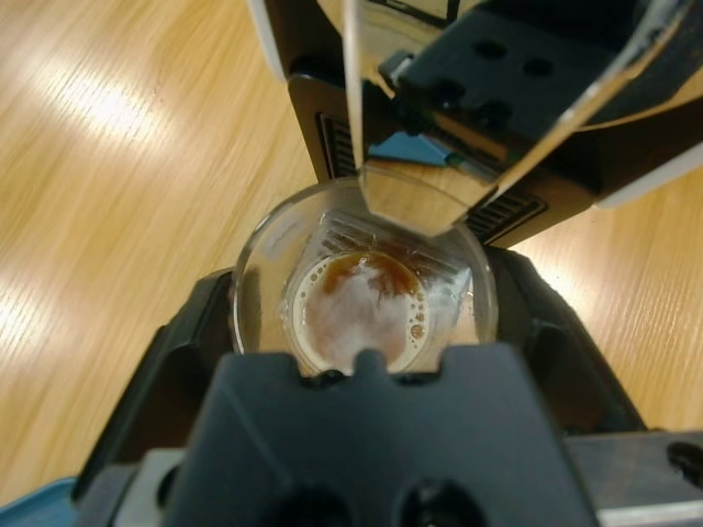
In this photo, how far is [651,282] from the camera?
0.650ft

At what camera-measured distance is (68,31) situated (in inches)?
8.60

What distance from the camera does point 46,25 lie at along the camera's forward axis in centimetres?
21.9

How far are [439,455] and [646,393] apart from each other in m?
0.216

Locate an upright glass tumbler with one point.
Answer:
(363,281)

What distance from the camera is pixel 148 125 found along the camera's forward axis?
20.8cm

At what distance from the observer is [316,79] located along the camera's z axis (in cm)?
7.8

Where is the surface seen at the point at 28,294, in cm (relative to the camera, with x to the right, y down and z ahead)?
(-19.6, 0.6, 18.9)

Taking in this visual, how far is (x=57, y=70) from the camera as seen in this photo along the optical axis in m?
0.213

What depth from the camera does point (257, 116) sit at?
211 millimetres

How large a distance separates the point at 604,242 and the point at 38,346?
13.54 inches

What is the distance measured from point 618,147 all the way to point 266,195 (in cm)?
17.7

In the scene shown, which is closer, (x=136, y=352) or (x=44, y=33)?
(x=136, y=352)

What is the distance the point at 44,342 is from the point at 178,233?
0.321 feet

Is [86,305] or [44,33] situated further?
[44,33]

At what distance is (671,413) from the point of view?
18.6 centimetres

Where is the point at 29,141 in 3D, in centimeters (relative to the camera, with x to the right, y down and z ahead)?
(-21.5, -9.4, 20.5)
